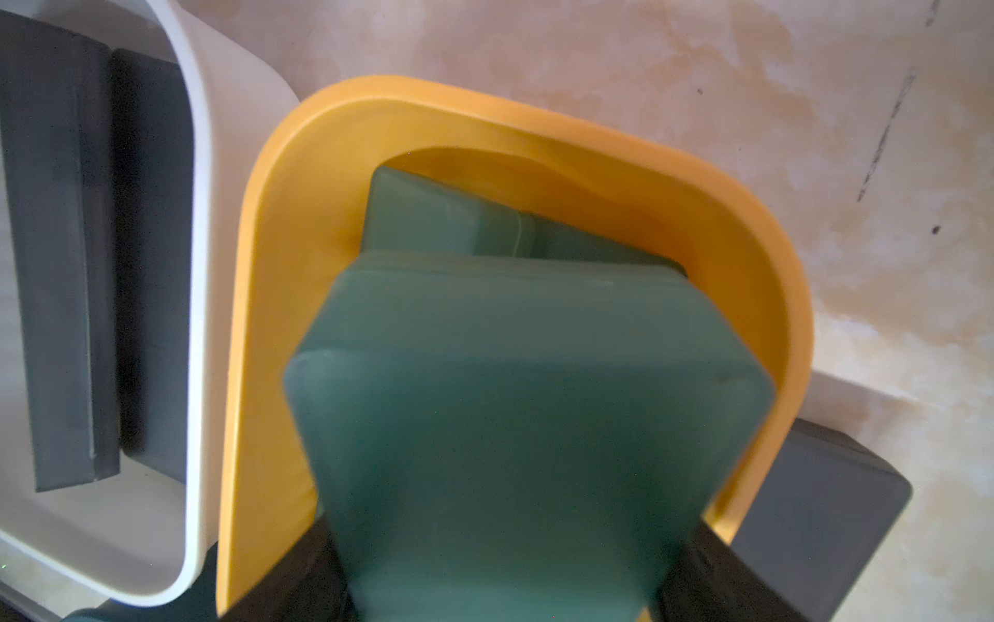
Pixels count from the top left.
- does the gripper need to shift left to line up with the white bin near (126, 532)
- yes
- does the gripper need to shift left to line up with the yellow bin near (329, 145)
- yes
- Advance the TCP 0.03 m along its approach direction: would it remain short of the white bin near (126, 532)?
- yes
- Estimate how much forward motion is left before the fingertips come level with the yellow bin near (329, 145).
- 5.6 cm
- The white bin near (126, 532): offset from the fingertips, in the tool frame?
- left: 20.1 cm, then down: 9.6 cm, then forward: 5.1 cm
